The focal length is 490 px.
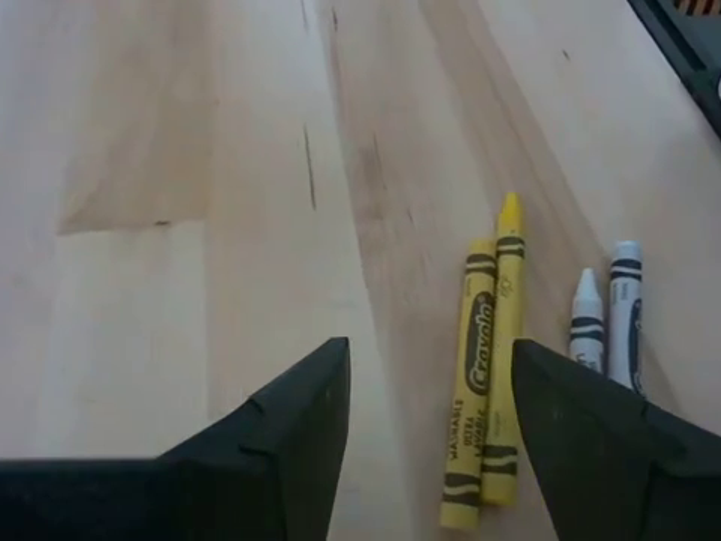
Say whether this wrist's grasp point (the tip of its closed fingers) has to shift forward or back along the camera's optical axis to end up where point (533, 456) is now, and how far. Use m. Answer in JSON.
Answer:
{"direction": "back", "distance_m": 0.017}

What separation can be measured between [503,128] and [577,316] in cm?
7.6

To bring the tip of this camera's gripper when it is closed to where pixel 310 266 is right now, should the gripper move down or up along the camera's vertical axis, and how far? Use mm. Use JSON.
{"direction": "up", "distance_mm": 21}

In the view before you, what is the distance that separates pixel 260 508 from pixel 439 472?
2.95 inches

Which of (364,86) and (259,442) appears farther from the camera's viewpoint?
(364,86)

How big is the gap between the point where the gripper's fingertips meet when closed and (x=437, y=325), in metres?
0.028

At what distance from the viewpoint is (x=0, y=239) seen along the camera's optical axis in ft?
0.488

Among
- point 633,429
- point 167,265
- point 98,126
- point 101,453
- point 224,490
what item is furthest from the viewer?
point 98,126

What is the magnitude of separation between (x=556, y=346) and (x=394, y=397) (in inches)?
1.88

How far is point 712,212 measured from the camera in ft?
0.509

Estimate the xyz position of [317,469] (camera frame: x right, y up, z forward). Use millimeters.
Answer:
(-7, -31, 76)

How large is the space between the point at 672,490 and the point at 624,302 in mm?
88

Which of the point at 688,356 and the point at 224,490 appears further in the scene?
the point at 688,356

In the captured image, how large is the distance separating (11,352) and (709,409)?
0.186 meters

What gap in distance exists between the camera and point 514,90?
0.598ft

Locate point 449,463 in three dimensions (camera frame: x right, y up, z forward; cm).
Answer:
(2.1, -4.6, 11.4)

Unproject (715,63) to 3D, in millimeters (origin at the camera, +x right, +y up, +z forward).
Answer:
(146, 85, 190)

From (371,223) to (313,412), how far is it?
3.48 inches

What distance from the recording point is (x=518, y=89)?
183mm

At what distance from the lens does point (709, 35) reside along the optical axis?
0.654ft

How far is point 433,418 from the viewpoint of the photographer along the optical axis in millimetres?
123

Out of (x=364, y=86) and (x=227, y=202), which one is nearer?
(x=227, y=202)

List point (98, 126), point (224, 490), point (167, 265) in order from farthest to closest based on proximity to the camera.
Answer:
point (98, 126) > point (167, 265) > point (224, 490)

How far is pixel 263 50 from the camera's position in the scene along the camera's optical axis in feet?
0.628

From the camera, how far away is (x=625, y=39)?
0.651 feet

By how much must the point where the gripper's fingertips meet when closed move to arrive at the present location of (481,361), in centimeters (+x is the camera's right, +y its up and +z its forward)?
(1.5, -0.3, 1.6)

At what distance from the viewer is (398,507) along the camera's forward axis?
0.113 m
